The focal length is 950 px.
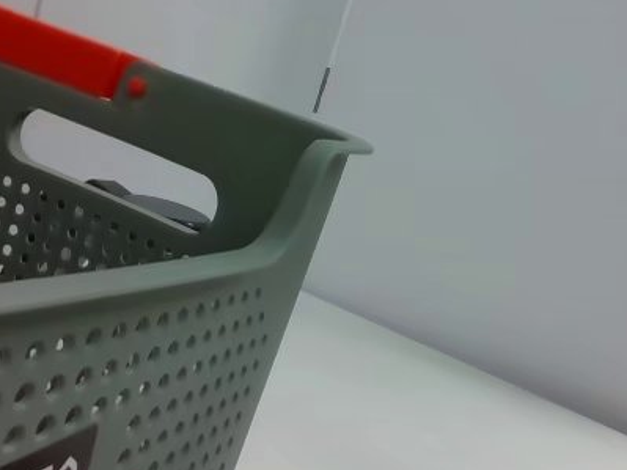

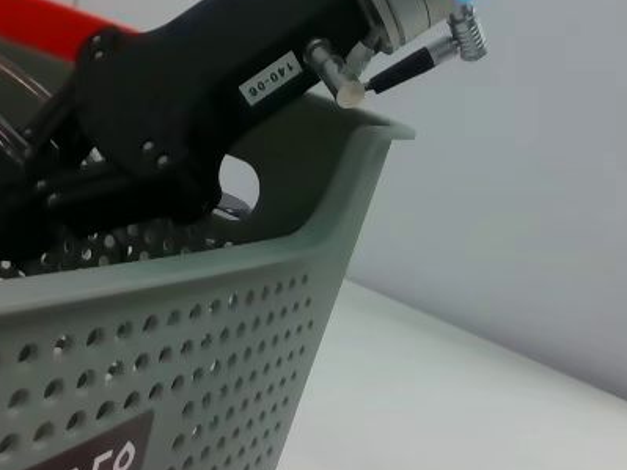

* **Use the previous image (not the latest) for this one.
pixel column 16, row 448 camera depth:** 21.7 centimetres
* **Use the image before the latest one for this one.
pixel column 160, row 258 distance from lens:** 41.3 centimetres
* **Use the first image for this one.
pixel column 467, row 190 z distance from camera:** 82.5 centimetres
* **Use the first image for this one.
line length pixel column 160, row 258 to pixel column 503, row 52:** 48.0 centimetres
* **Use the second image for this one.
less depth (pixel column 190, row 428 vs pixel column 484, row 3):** pixel column 190, row 428
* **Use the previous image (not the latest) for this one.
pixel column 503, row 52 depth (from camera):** 80.4 centimetres
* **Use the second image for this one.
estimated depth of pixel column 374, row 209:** 86.8 centimetres
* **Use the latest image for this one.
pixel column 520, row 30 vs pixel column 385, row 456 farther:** pixel column 520, row 30
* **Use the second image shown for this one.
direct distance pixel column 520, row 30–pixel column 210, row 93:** 53.7 centimetres
